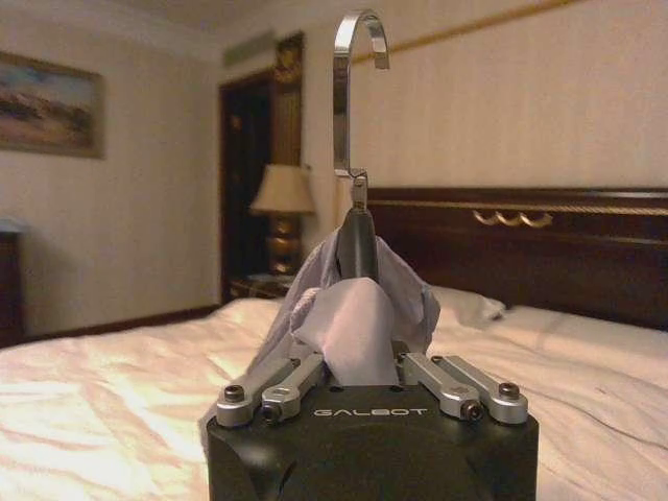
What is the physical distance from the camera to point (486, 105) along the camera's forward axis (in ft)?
6.57

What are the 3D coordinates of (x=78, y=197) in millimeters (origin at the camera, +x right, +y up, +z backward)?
(-1951, 437, -3096)

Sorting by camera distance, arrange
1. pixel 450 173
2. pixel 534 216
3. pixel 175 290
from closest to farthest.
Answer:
pixel 534 216 < pixel 450 173 < pixel 175 290

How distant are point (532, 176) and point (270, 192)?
1.56m

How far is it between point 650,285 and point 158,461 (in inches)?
68.65

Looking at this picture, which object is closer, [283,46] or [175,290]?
[283,46]

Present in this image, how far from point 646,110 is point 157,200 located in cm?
335.8

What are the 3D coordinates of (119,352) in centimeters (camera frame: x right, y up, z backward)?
(-70.6, -31.7, -133.4)

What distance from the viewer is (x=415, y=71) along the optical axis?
2.27 m

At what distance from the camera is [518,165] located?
192.0 centimetres

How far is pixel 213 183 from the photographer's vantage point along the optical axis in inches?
152.57

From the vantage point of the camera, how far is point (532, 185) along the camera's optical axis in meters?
1.88

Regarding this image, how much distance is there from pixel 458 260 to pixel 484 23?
1.16m

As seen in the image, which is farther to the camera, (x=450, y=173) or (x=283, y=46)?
(x=283, y=46)

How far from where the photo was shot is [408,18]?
228.1 centimetres

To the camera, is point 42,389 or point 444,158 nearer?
point 42,389

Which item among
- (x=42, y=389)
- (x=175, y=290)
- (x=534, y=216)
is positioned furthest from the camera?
(x=175, y=290)

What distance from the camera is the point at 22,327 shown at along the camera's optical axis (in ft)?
8.21

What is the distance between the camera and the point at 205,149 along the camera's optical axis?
148.70 inches

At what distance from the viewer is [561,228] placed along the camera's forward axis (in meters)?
1.76

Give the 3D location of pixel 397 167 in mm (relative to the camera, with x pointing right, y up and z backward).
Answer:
(360, 515, -2409)

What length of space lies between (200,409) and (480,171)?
5.550ft

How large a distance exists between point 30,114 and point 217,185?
147.2 cm
